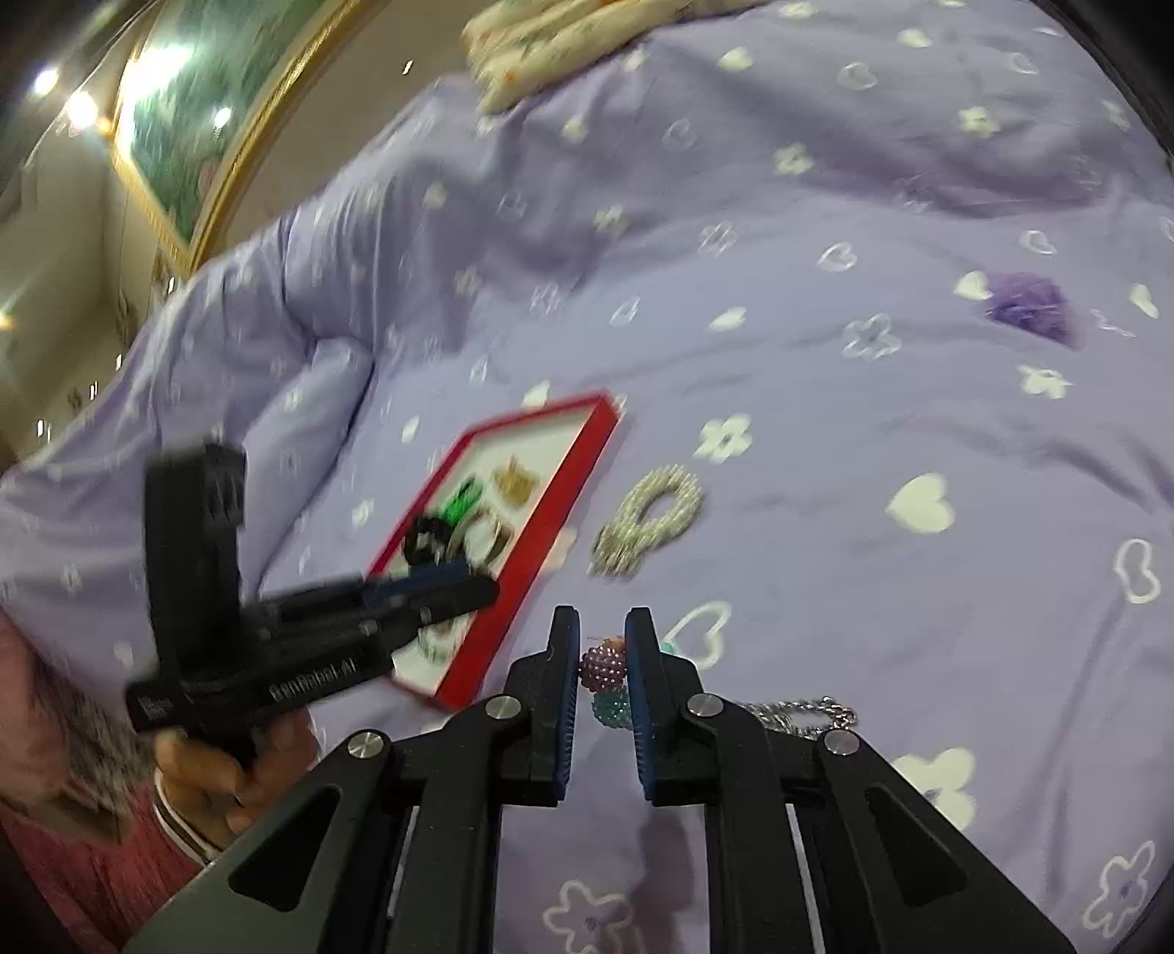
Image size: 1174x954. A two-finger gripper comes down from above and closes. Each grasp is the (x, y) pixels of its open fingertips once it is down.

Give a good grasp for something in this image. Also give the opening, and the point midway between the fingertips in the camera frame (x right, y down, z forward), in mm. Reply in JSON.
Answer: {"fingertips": [[497, 502], [539, 468]], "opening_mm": 50, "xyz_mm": [-71, -16, 402]}

